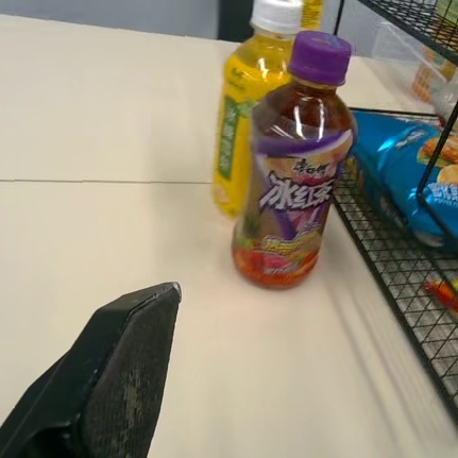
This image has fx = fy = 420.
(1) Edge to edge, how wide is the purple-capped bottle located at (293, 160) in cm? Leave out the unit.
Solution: 4.8
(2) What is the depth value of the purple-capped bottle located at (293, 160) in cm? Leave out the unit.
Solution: 21.8
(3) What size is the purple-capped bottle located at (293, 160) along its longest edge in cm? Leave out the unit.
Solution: 15.4
